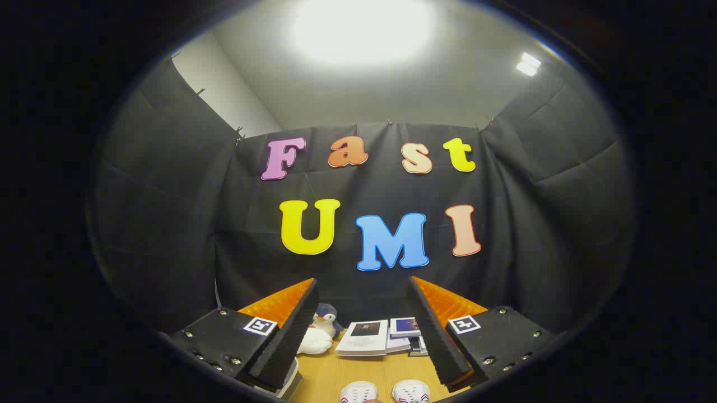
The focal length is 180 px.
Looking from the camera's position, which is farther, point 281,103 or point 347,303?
point 281,103

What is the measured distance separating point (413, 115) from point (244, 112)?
79.83 inches

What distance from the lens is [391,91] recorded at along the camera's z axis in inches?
66.26

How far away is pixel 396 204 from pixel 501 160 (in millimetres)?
766

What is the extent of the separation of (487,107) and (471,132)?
136.8cm

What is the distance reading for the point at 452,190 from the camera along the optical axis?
92.7 centimetres

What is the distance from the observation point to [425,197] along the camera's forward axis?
91.9 centimetres

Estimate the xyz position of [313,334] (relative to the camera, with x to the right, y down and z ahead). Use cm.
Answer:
(-17.2, 49.8, 47.3)

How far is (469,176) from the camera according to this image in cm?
95.1

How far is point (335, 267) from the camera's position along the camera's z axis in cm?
82.9

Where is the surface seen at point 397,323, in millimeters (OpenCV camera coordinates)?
(133, 526, 587)

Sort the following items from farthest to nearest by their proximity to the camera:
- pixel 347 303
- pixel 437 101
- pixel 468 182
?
pixel 437 101 → pixel 468 182 → pixel 347 303

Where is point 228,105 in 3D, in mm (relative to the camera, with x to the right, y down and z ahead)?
(-1330, -1162, 1129)

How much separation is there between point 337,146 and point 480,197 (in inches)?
35.43

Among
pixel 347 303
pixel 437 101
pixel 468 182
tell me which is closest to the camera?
pixel 347 303

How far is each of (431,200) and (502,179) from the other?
497 millimetres

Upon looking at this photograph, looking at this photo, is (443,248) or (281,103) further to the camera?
(281,103)

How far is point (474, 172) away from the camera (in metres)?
0.952

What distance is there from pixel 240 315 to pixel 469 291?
1.015 meters

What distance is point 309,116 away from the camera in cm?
206.7

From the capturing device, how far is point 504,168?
85.1 centimetres

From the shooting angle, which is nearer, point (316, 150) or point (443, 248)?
point (443, 248)

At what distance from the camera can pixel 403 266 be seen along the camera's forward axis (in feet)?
2.705
